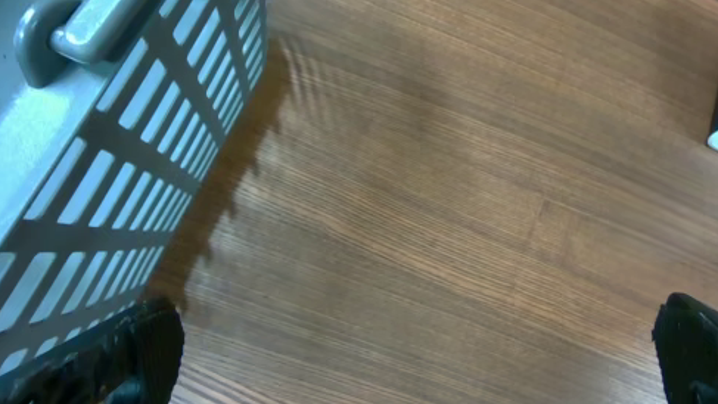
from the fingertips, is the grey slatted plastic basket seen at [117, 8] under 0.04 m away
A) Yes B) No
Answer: B
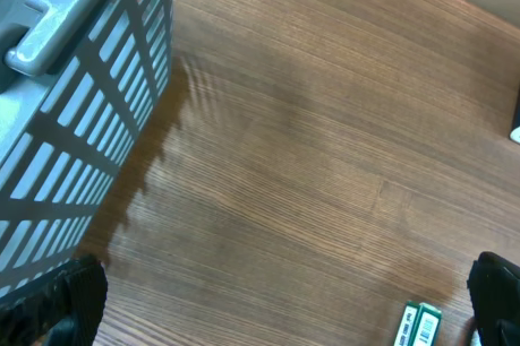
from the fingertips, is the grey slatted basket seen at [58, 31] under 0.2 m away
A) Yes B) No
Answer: A
